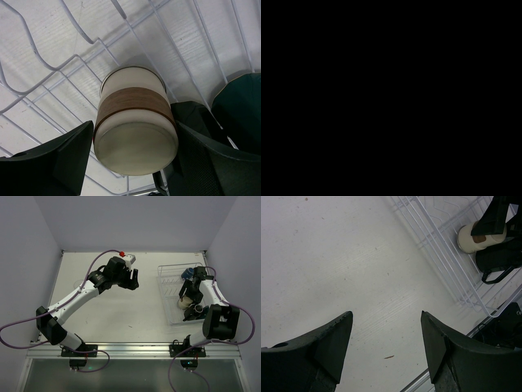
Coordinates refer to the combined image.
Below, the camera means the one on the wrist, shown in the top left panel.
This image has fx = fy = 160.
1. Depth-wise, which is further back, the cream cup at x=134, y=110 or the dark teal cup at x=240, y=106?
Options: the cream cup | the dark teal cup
the dark teal cup
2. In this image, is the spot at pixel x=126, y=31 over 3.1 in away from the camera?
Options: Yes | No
Yes
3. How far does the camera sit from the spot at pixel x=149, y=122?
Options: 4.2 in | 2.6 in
4.2 in
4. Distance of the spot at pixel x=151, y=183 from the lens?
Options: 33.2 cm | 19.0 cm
33.2 cm
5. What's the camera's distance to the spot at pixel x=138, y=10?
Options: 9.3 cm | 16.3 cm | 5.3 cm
16.3 cm
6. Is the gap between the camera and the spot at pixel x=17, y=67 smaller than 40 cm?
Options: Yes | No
Yes
